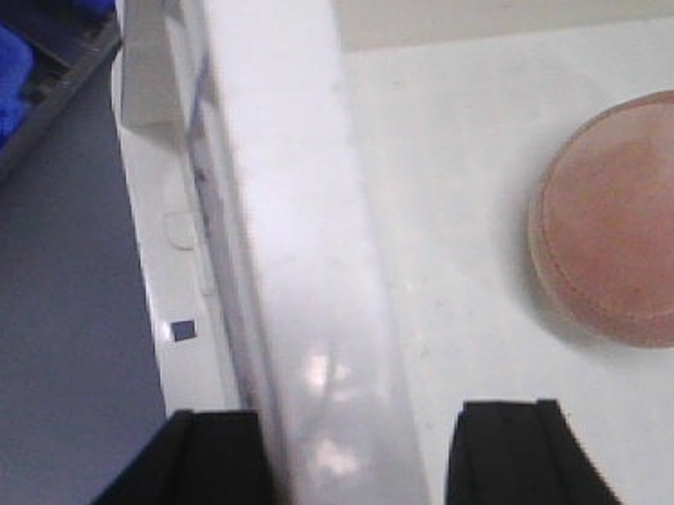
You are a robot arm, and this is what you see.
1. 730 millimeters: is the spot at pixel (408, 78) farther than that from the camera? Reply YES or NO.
NO.
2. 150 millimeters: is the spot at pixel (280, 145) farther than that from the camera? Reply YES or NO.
NO.
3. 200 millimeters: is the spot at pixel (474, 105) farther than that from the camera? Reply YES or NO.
YES.
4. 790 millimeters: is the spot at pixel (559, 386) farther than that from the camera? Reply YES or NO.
NO.
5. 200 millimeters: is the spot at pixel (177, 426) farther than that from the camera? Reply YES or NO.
NO.
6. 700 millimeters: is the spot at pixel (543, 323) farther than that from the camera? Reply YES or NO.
NO.
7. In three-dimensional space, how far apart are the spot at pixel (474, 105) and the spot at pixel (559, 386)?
Roughly 113 millimeters.
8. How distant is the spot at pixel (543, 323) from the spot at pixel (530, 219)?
Roughly 43 millimeters.
